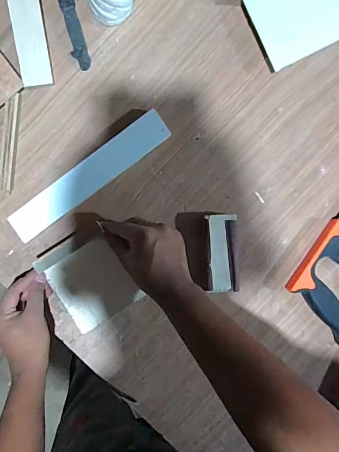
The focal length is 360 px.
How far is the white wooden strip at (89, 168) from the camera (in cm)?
51.0
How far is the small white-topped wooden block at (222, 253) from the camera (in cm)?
50.1
